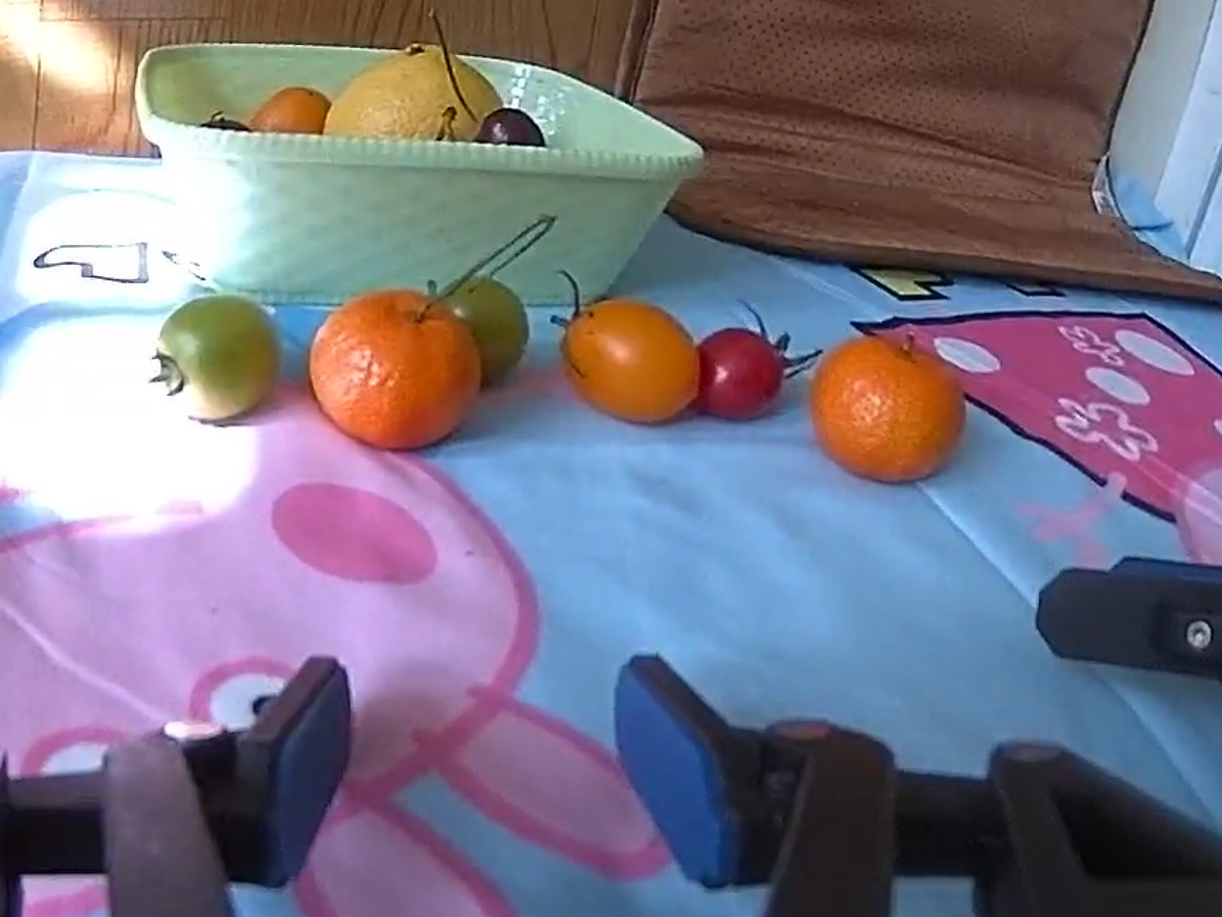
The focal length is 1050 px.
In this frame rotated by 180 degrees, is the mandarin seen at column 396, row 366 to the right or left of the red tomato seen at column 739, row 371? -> right
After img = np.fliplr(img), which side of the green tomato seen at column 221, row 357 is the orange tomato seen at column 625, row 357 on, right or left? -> left
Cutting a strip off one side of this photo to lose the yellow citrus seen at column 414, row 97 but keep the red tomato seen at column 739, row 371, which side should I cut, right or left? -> left
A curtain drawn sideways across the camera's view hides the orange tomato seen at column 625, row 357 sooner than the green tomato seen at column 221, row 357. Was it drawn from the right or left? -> right
